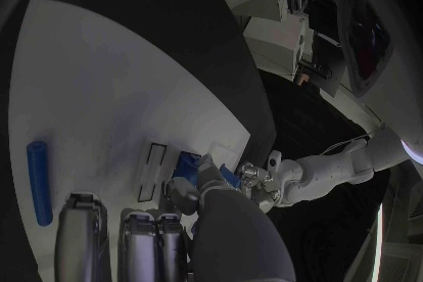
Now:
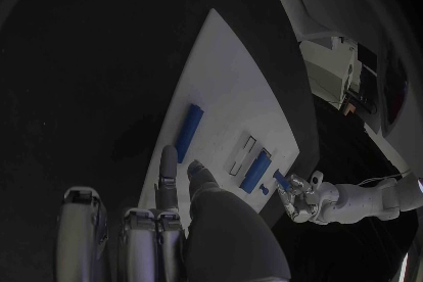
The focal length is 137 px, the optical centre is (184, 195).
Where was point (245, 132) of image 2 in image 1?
[149, 138]
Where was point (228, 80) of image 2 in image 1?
[86, 79]
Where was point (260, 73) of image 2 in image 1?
[149, 45]
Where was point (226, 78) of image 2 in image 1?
[81, 78]
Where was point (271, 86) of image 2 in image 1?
[179, 59]
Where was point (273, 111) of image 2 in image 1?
[193, 95]
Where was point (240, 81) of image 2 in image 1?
[111, 70]
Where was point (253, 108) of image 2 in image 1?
[152, 101]
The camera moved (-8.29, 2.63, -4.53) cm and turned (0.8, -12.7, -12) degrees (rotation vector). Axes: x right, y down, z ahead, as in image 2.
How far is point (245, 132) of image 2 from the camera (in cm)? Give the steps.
Same point in image 1: (149, 138)
Lens distortion: too large to triangulate
Depth by eye ≈ 17.6 cm
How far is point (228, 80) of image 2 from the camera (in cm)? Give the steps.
Same point in image 1: (86, 79)
Lens distortion: too large to triangulate
Depth by eye ≈ 12.3 cm
